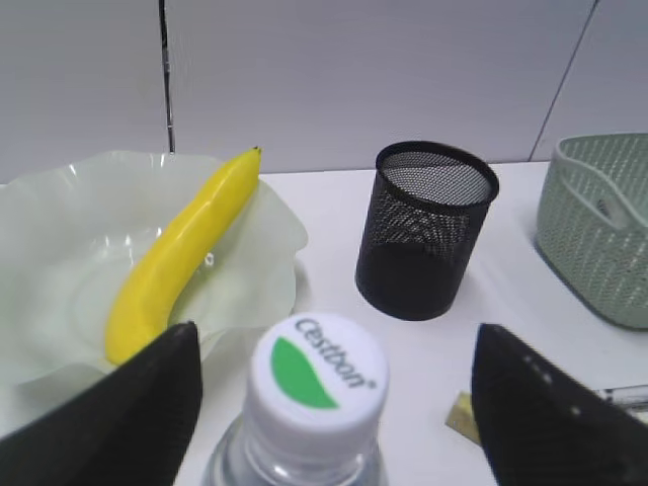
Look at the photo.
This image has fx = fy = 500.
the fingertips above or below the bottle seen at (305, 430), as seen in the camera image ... Above.
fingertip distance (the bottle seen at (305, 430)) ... 0.03 meters.
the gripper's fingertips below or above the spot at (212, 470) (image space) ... Above.
